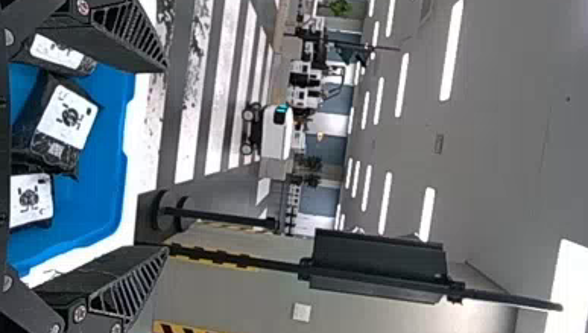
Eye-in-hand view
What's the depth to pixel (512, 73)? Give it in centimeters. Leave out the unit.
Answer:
289.0
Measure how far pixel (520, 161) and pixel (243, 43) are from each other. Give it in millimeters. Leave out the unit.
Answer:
3284
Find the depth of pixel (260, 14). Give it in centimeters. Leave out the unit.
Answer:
495.9
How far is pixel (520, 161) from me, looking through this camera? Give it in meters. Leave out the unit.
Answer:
2.605
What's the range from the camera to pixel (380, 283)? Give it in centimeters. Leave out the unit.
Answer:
171.5
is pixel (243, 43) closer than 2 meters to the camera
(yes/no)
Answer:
No.
